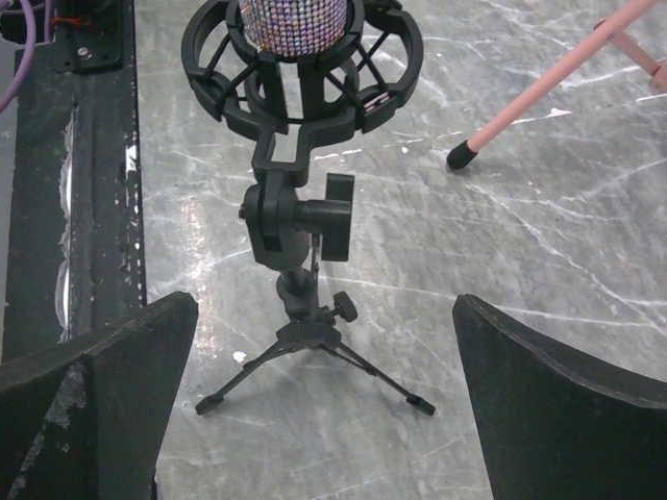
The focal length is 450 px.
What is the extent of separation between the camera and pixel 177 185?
0.431m

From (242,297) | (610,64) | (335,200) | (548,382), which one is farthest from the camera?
(610,64)

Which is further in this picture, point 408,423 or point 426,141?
point 426,141

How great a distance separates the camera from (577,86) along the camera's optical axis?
462 millimetres

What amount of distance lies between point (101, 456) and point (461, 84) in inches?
18.37

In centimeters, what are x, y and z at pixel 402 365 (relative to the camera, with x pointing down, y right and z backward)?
(9.3, 5.6, -36.4)

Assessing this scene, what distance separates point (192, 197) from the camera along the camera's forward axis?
427 mm

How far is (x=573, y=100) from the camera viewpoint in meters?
0.456

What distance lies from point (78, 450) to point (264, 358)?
0.256 meters

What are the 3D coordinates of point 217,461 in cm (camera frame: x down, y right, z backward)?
(16.0, -8.8, -34.2)

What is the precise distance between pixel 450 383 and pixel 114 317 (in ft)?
0.935

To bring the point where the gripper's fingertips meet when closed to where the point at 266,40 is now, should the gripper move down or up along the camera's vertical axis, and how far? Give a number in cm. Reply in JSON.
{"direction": "up", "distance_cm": 9.4}

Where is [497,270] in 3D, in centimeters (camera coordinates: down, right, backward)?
(1.8, 14.3, -39.2)

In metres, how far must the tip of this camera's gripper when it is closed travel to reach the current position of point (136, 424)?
0.064

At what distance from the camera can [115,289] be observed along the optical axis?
1.290ft

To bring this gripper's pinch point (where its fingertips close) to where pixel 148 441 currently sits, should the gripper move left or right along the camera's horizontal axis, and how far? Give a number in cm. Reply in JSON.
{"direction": "left", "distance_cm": 4.3}

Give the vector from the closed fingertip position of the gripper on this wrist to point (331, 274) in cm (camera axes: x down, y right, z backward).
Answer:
(0.3, 0.3, -24.5)

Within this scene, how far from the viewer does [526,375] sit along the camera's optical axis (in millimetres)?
92

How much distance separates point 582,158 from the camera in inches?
16.95

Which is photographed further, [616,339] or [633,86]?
[633,86]

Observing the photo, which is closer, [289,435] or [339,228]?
[339,228]

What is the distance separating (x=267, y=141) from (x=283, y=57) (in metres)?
0.033

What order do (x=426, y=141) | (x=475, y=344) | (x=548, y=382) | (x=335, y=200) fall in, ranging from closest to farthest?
(x=548, y=382), (x=475, y=344), (x=335, y=200), (x=426, y=141)

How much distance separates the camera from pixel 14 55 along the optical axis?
1.613ft

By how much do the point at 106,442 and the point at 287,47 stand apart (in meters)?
0.135

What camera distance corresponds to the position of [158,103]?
1.537 feet

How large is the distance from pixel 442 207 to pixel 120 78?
1.192ft
